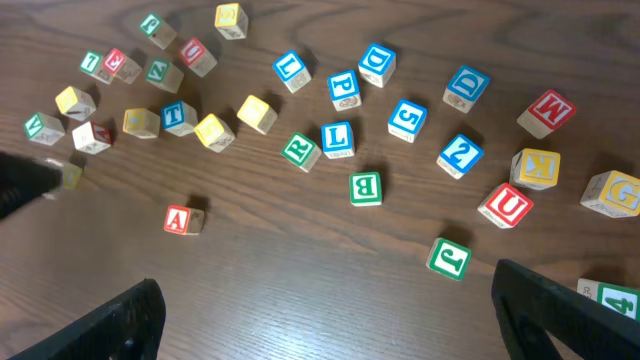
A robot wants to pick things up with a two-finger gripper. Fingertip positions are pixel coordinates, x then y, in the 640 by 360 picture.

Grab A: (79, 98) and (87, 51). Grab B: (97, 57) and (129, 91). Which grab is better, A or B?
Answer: B

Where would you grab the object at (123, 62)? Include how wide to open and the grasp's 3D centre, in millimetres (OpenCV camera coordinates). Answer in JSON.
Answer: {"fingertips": [[103, 96], [111, 47]], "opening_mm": 77, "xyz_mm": [-301, -153, 462]}

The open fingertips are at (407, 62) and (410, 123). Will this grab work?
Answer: No

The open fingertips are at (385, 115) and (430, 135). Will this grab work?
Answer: Yes

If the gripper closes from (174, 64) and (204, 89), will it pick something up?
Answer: No

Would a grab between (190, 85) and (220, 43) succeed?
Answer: Yes

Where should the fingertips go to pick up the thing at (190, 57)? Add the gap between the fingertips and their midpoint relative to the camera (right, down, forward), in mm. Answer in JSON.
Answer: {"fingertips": [[188, 75], [215, 47]], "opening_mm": 53, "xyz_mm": [-151, -153, 426]}

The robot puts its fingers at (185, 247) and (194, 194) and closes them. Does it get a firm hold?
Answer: Yes

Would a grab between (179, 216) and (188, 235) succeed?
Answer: No

